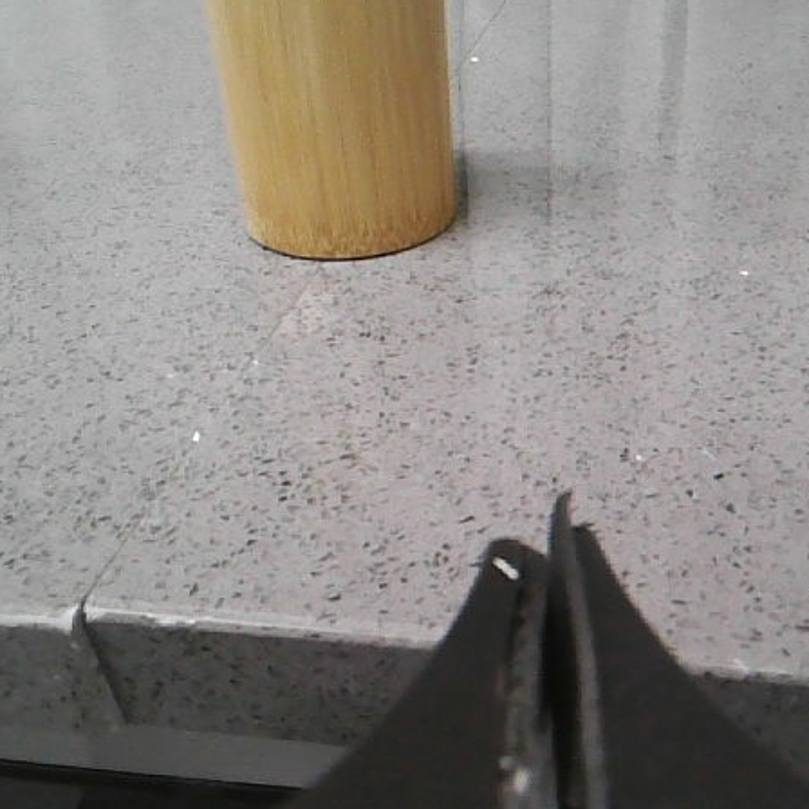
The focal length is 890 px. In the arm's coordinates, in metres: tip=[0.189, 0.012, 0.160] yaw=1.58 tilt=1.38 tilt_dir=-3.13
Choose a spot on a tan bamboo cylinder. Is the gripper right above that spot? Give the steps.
Tan bamboo cylinder: pixel (325, 33)
Spot straight below the gripper: below the picture
Error right in the picture ~ -0.064 m
Error up in the picture ~ 0.206 m
Picture right, in the arm's axes = (cos(yaw), sin(yaw)) = (cos(1.58), sin(1.58)) = (-0.009, 1.000)
Picture up, in the arm's axes = (-sin(yaw), cos(yaw)) = (-1.000, -0.009)
Move = error right * picture right + error up * picture up = -0.064 * (-0.009, 1.000) + 0.206 * (-1.000, -0.009) = (-0.205, -0.066) m
Goal = tip + move = (0.189, 0.012) + (-0.205, -0.066) = (-0.016, -0.054) m
Length of the move = sqrt((-0.205)**2 + (-0.066)**2) = 0.215 m
Lined up (within 0.02 m)? 0.215 >= 0.02, so no
